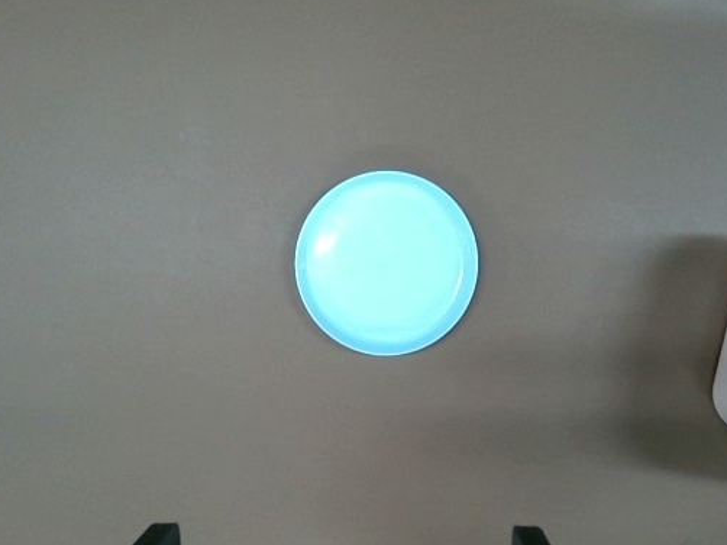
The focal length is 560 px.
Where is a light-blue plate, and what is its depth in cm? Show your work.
Position in the image: (387, 258)
Edges: (386, 171), (386, 355)
Size in pixels = 355 − 171 = 184 px
Physical size ≈ 18.6 cm
Distance from the camera = focal length × physical size ÷ size in pixels = 560 × 18.6 ÷ 184 = 56.6 cm
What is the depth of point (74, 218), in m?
0.58
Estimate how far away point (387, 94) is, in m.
0.57
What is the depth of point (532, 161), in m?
0.57
